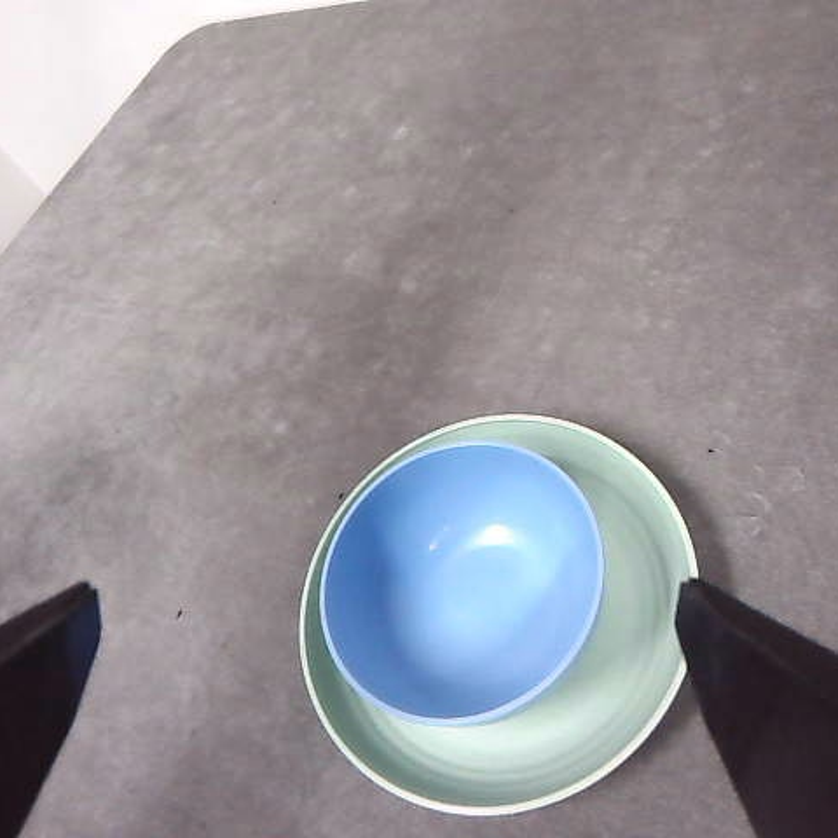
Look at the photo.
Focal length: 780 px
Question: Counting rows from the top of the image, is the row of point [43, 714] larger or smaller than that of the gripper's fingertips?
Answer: larger

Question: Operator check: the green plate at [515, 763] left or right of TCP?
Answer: right

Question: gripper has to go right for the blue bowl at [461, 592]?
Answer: yes

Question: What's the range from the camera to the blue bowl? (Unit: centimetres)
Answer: 41.3

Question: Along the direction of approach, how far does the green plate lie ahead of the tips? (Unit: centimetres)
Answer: 17.4

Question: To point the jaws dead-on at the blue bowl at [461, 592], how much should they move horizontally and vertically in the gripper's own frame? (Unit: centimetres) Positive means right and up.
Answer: (3.8, -16.4)

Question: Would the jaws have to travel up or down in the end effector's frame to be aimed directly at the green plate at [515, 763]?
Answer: down

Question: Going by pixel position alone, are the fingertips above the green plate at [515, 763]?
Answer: yes

